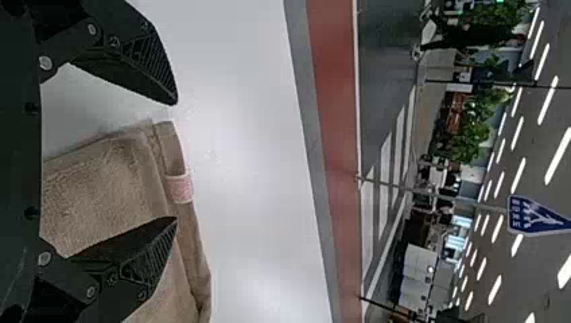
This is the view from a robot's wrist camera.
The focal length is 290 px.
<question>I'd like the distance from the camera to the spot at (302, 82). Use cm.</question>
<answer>203.9</answer>
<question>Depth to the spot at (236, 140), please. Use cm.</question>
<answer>32.8</answer>
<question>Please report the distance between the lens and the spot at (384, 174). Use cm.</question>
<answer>504.5</answer>
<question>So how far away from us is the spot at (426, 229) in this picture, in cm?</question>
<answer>910.7</answer>
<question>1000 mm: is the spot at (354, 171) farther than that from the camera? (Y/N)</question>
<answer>Y</answer>
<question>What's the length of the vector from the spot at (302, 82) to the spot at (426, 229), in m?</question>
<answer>8.704</answer>
